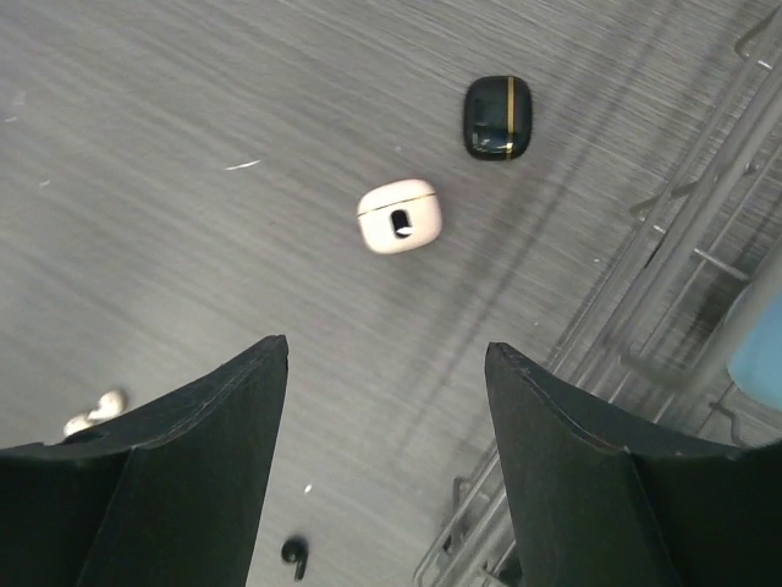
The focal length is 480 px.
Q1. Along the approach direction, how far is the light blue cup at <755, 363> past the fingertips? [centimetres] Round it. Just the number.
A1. 5

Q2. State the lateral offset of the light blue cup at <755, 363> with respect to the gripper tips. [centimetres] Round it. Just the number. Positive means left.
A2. -19

